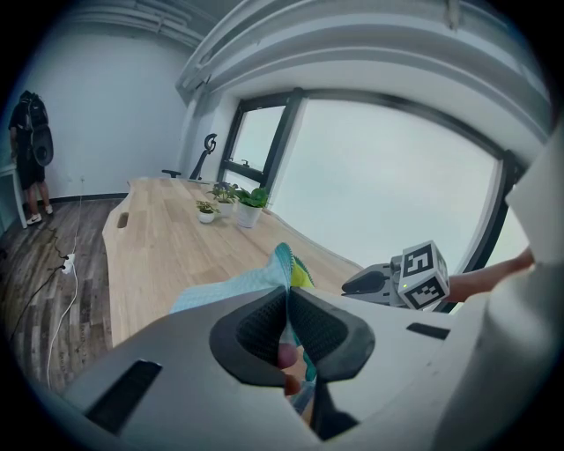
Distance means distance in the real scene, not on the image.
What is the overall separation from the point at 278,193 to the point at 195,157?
145.0 centimetres

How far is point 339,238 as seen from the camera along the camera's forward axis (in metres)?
0.95

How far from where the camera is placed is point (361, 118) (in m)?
0.73

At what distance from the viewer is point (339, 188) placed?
91.3 centimetres

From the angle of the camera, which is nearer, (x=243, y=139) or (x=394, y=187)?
(x=394, y=187)

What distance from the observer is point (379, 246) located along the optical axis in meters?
0.79

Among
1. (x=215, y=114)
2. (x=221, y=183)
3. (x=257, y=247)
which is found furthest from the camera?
(x=215, y=114)

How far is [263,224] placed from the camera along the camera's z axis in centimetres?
63.3

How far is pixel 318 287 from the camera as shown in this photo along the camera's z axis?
350mm

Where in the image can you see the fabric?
(256,284)

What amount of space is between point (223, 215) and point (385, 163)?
3.296 ft

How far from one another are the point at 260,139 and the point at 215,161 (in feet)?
2.35

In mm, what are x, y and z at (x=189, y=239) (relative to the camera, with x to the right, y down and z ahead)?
(-284, 46, 345)

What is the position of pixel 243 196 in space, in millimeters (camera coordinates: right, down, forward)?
(-153, -102, 484)

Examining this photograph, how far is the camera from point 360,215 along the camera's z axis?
845 mm

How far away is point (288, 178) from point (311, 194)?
27.5 cm

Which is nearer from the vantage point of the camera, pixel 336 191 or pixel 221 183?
pixel 221 183

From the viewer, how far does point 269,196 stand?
125.5 cm
